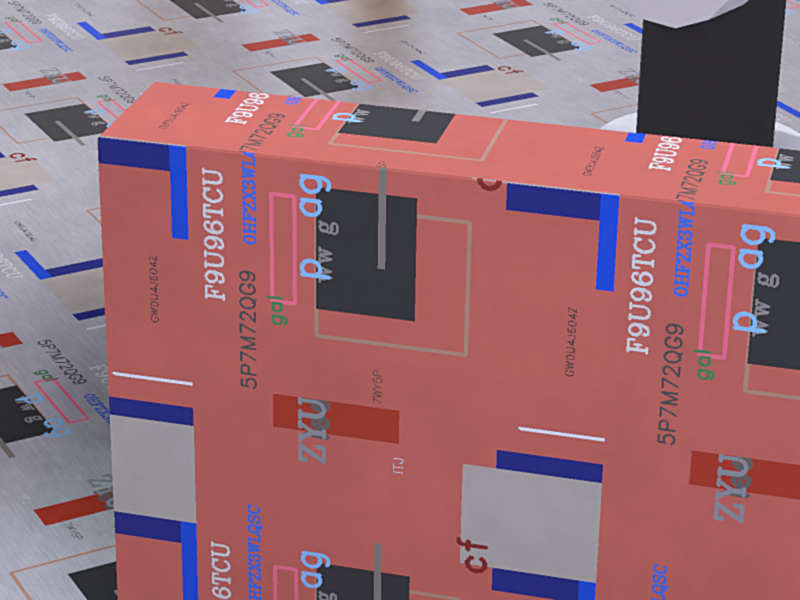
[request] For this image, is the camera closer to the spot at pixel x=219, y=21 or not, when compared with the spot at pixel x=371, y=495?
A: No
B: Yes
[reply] A: No
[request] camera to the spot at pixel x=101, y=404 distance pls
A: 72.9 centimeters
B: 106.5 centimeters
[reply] B: 106.5 centimeters
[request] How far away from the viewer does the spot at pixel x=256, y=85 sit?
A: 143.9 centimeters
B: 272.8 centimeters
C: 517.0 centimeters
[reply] A: 143.9 centimeters
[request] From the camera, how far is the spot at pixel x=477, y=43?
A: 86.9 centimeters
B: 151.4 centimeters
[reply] B: 151.4 centimeters
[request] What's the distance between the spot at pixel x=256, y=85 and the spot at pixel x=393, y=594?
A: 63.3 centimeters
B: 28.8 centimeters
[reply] A: 63.3 centimeters
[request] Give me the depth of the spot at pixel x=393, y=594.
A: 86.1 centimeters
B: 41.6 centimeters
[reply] A: 86.1 centimeters
